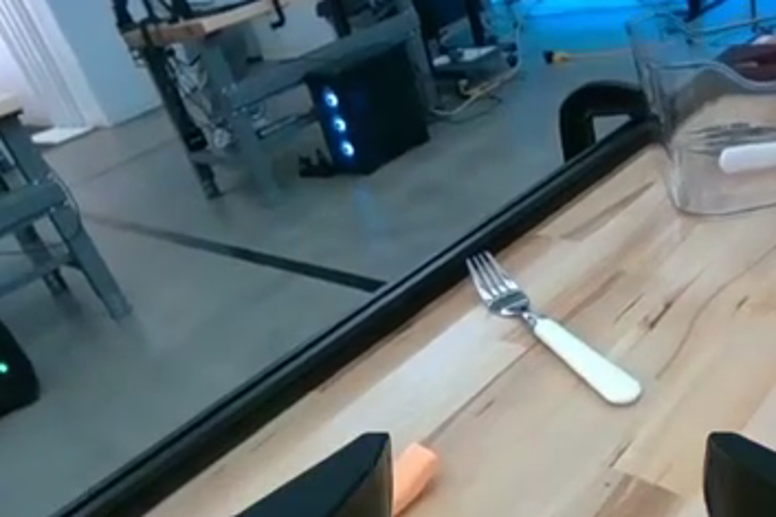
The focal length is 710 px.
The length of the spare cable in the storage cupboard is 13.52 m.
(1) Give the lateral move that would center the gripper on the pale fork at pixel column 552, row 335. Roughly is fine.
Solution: 3 cm to the right
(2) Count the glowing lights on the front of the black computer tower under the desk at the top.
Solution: Three
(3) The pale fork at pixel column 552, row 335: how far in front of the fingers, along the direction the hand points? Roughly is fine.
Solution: approx. 27 cm
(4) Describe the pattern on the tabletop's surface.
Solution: It has a wood grain pattern of light and brown strips with some darker streaks.
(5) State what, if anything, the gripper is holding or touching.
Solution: The open gripper doesn't appear to be holding anything, though an orange object is right beside its left finger.
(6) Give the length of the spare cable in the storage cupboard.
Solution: 13.52 m
